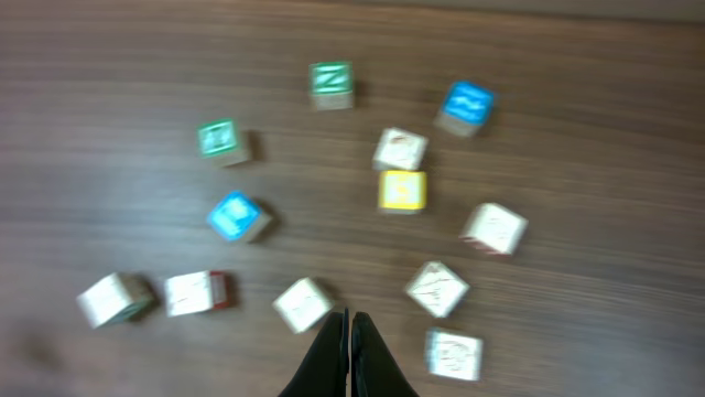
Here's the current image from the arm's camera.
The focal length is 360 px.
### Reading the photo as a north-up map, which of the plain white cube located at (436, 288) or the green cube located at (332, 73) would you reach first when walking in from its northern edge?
the green cube

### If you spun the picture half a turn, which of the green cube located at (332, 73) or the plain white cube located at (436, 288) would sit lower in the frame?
the green cube

